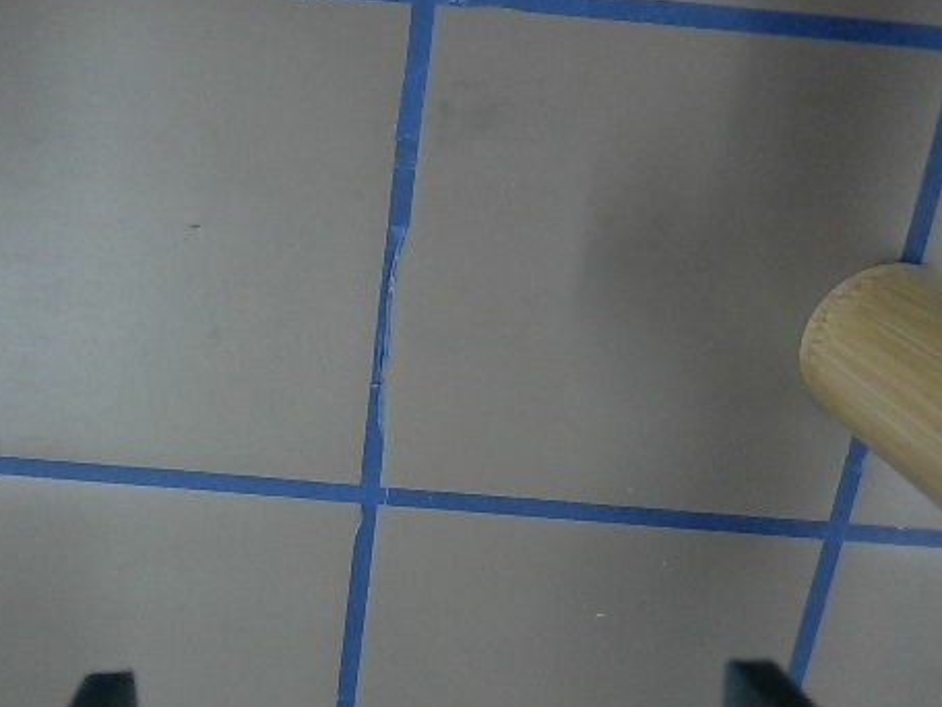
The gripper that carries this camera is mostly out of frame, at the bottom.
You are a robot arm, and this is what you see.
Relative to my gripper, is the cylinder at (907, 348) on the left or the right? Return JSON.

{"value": "right"}

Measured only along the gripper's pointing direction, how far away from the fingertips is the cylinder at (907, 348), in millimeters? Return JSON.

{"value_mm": 232}

